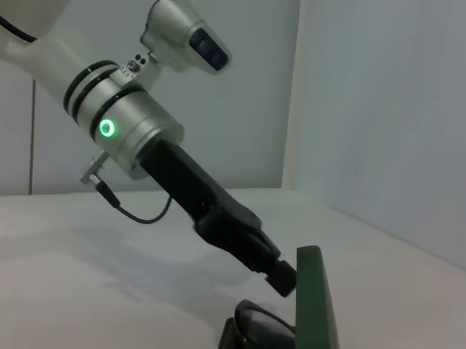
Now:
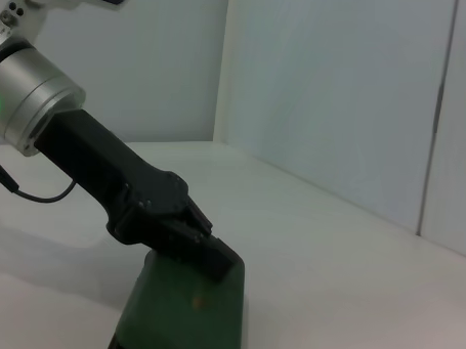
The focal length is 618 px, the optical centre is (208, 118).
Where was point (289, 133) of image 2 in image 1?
[360, 180]
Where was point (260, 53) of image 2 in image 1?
[328, 100]
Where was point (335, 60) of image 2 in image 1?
[407, 107]
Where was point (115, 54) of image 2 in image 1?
[185, 104]
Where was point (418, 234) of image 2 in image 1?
out of view
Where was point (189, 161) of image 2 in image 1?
[260, 208]
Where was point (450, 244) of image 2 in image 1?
out of view
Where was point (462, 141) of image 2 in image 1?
out of view
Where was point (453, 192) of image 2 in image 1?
out of view
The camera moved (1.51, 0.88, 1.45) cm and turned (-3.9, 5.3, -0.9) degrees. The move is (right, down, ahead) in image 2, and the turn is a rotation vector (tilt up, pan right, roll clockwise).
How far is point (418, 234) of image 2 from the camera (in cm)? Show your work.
In image 1: out of view, so can't triangulate
Depth ≈ 63.9 cm
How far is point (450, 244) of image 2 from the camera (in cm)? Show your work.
In image 1: out of view, so can't triangulate
Depth ≈ 60.4 cm
